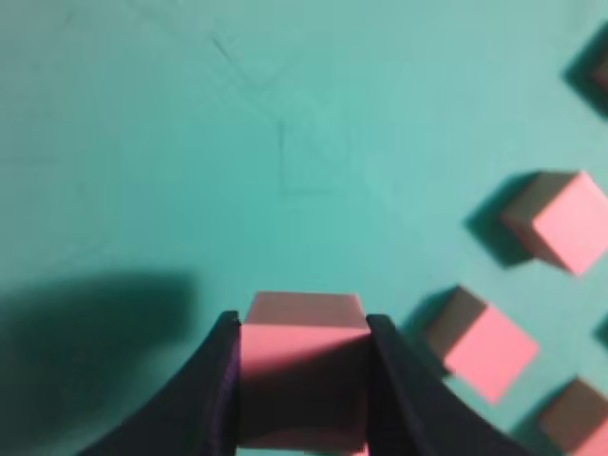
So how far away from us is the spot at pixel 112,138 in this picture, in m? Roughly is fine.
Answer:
0.20 m.
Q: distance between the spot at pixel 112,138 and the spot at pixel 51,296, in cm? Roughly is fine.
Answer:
7 cm.
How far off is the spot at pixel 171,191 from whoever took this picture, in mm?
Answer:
201 mm.
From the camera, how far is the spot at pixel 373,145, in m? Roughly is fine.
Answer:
0.21 m.
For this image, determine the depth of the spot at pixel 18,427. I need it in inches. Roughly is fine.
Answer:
8 in.
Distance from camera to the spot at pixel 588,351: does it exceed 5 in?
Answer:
Yes.
